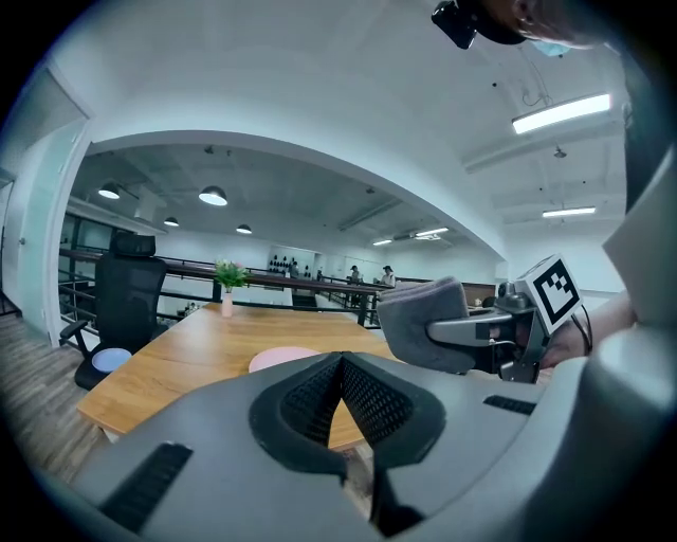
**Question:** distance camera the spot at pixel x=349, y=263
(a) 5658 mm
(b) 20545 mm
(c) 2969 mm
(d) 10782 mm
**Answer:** (a)

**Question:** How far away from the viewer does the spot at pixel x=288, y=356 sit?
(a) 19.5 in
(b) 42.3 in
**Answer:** (a)

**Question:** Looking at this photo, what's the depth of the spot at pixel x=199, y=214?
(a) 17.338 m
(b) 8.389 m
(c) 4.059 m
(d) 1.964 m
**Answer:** (c)

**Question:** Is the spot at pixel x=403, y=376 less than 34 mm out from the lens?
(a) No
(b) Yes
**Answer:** (a)

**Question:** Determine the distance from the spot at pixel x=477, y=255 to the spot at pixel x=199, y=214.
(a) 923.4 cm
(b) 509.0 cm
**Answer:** (a)

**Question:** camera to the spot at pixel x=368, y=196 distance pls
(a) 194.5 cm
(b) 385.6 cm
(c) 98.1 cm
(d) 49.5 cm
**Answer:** (b)

